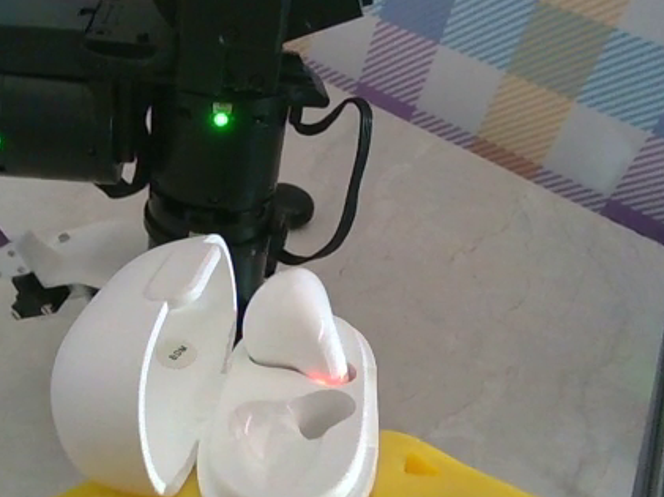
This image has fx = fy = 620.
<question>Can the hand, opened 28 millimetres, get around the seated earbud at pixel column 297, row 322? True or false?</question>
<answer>true</answer>
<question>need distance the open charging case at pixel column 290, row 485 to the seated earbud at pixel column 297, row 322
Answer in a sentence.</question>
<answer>From the open charging case at pixel column 290, row 485 to the seated earbud at pixel column 297, row 322 it is 25 millimetres.</answer>
